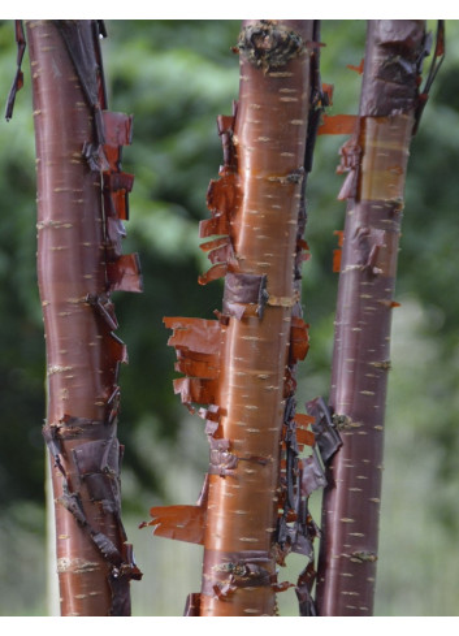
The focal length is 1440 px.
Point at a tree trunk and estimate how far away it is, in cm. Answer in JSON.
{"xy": [250, 328], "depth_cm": 132.2}
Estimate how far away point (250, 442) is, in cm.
132.7
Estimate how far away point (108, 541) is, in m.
1.36
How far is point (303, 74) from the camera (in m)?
1.31
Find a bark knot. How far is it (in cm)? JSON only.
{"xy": [269, 44], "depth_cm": 128.4}
